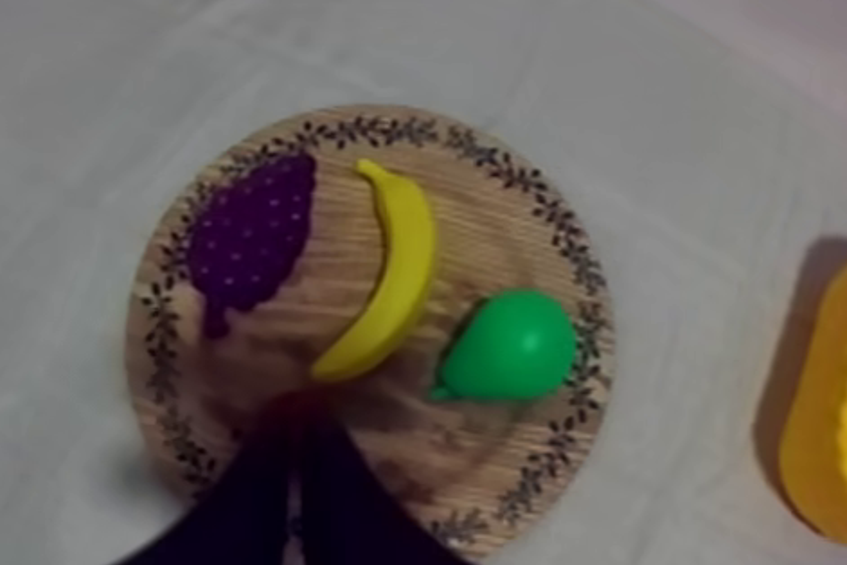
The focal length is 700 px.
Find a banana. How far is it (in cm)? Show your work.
Location: (383, 324)
Endpoints: (360, 374), (404, 177)
Size in the image = √((404 - 360)² + (374 - 177)²) = 202 px
Actual size ≈ 12.6 cm
Distance from the camera = focal length · actual size / size in the image = 700 · 12.6 / 202 = 43.7 cm
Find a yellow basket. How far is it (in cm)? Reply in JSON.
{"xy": [846, 427], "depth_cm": 30.7}
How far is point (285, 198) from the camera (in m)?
0.417
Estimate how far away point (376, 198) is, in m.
0.444
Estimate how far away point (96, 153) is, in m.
0.474
